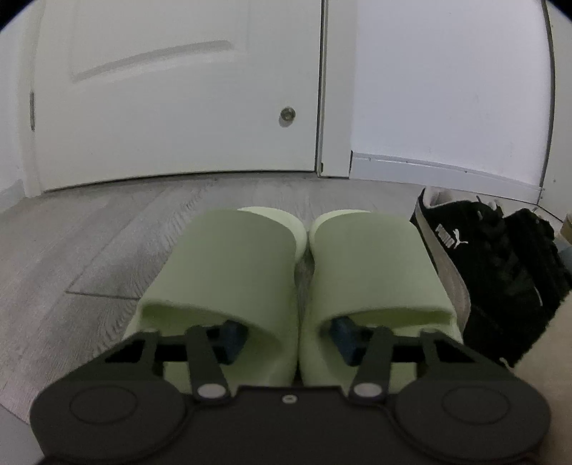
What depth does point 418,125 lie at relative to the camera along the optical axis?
53.2 centimetres

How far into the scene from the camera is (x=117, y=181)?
0.570m

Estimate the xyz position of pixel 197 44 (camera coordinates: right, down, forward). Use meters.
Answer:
(-0.203, -0.436, 0.432)

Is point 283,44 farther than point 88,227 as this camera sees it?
Yes

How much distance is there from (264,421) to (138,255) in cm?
26.0

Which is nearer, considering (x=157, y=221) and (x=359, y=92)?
(x=157, y=221)

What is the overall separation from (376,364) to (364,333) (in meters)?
0.033

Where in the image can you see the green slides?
(262,274)

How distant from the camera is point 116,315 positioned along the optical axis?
17.0cm

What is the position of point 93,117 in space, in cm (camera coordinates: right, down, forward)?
(-49.4, -32.2, 47.3)

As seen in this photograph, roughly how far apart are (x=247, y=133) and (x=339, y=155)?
0.671 ft

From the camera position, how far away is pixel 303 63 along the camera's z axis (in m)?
0.470

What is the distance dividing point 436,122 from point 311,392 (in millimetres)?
671

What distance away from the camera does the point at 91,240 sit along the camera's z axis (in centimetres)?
28.0

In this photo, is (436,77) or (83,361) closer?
(83,361)

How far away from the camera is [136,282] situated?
0.211 m

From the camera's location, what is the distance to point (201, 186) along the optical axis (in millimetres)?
500

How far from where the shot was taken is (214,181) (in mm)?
537
